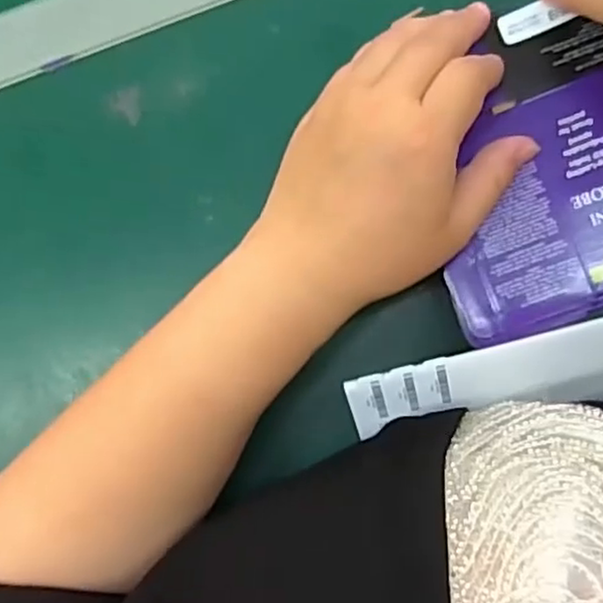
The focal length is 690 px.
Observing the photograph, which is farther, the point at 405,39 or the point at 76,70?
the point at 76,70

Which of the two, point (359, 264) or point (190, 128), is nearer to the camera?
point (359, 264)

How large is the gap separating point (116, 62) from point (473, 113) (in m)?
0.226

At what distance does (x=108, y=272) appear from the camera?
0.401 meters

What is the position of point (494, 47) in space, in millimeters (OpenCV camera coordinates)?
(89, -117, 304)

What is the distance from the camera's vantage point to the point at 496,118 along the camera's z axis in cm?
30.7

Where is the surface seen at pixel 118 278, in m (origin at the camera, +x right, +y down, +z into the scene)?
(-0.102, -0.014, 0.400)

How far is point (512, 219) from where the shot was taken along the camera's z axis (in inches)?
11.97

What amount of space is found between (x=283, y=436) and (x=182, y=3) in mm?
253

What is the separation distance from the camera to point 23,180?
40.8 centimetres

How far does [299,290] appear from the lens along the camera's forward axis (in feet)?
0.950

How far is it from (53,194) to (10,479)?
16.4cm

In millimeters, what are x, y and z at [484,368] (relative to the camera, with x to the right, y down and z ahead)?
(89, 32, 327)

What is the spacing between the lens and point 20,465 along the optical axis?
32.1 cm

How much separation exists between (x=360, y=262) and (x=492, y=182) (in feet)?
0.222

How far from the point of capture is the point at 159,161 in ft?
1.294

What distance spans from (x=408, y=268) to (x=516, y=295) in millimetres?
54

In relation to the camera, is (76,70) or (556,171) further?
(76,70)

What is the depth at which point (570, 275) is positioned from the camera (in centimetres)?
29.6

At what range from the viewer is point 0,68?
409mm

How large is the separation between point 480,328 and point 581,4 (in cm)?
14.4

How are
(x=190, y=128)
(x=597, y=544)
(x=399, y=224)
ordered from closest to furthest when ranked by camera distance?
(x=597, y=544), (x=399, y=224), (x=190, y=128)

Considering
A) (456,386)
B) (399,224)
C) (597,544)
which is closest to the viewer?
(597,544)
